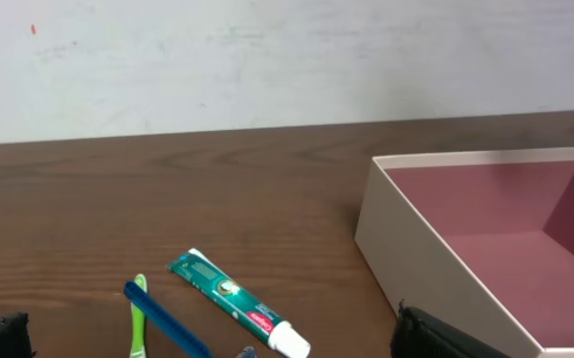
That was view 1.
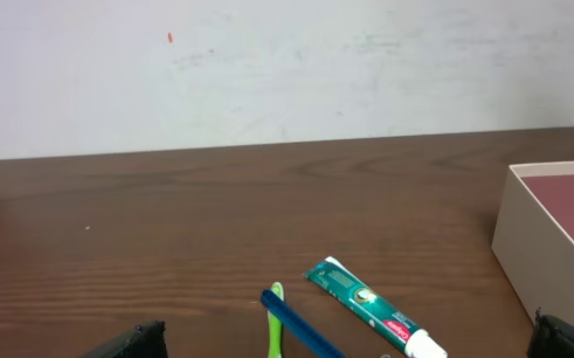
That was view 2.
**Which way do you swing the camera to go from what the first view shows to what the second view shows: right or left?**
left

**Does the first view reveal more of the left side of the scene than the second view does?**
no

